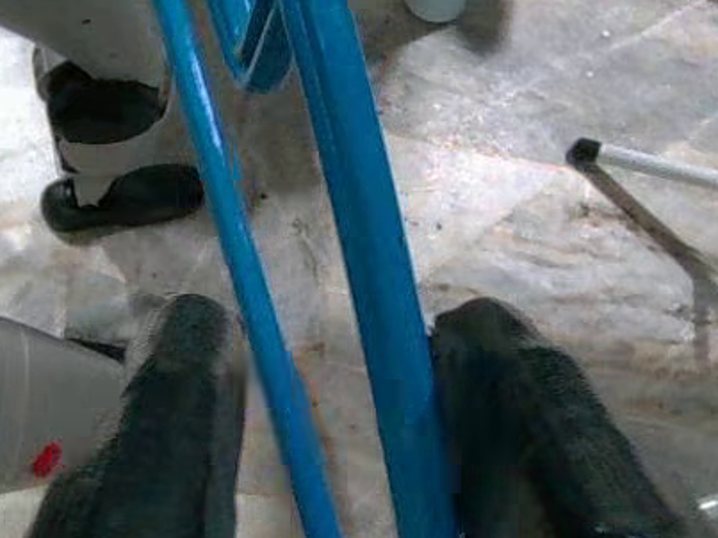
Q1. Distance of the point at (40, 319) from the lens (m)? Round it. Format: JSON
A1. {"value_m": 0.77}

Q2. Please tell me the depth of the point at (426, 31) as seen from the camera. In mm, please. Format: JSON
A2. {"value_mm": 949}

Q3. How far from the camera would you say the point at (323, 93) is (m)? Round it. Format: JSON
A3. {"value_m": 0.10}

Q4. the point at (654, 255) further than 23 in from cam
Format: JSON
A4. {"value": true}

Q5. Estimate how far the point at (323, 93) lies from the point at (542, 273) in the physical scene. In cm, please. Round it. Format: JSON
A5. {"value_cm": 83}

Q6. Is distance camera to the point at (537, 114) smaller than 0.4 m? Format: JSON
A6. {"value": false}

